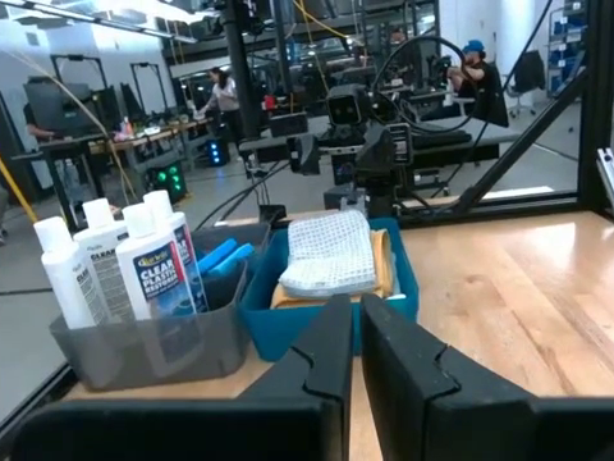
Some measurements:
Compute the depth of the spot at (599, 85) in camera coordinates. 64.4 centimeters.
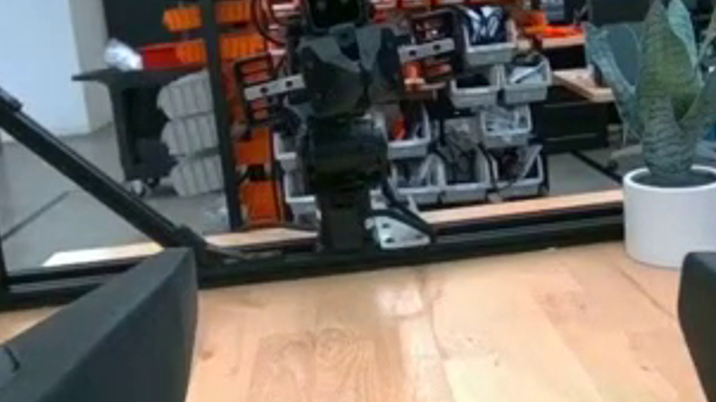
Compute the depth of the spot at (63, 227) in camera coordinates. 400.0 centimeters.
